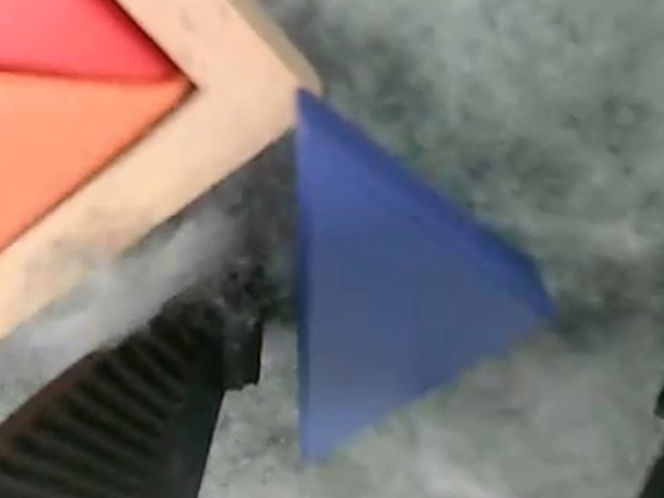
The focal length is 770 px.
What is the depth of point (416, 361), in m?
0.10
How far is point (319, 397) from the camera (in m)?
0.11
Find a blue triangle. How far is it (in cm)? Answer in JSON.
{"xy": [399, 266], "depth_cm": 9.3}
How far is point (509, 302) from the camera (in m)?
0.10
